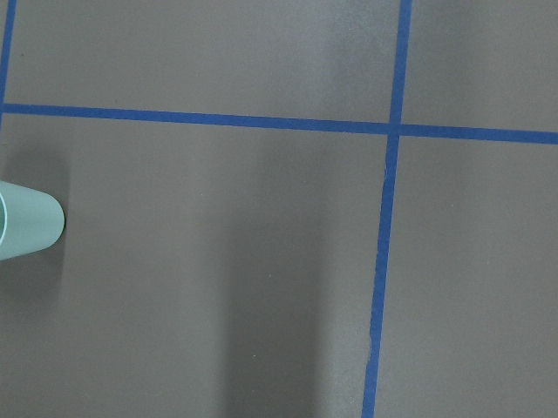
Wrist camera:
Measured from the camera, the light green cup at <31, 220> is 0.346 metres away.
